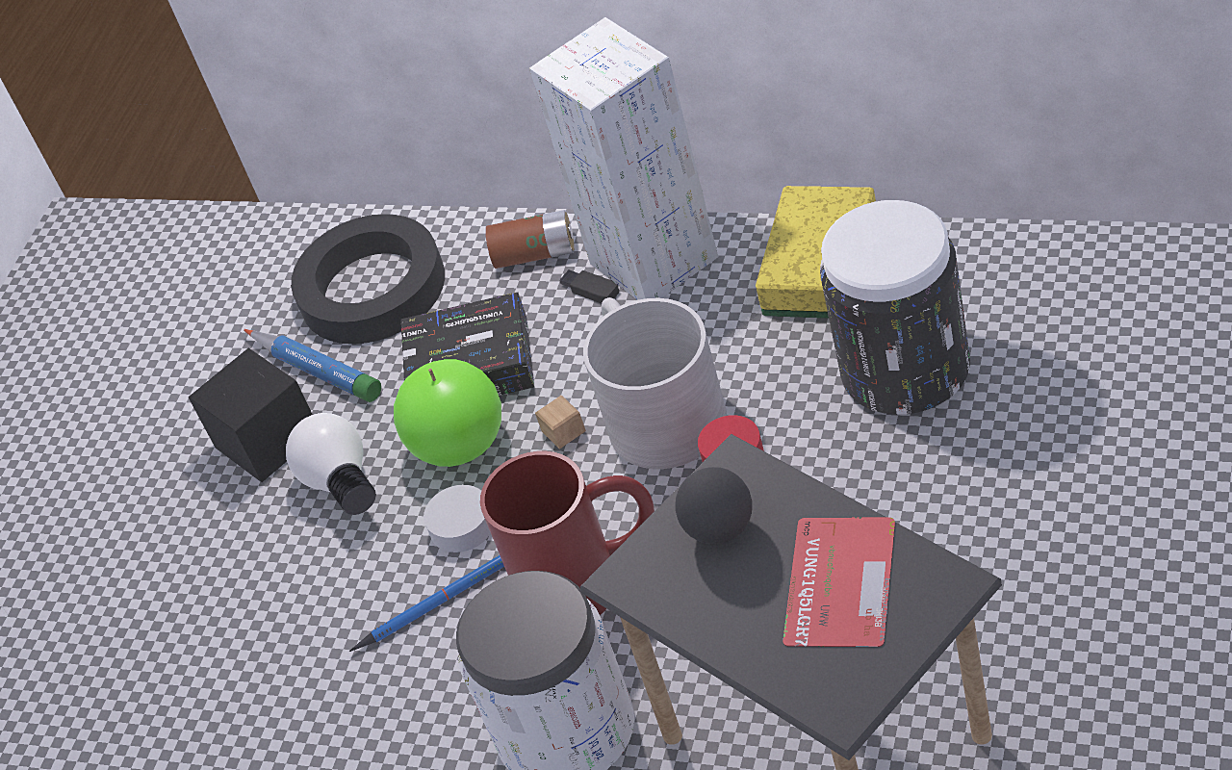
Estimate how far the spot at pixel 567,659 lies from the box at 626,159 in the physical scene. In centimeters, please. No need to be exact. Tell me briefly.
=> I get 40 centimeters.
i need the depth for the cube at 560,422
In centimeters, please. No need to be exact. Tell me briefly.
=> Its depth is about 147 centimeters.
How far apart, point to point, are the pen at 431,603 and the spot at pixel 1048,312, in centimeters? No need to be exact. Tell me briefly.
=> Somewhere around 46 centimeters.
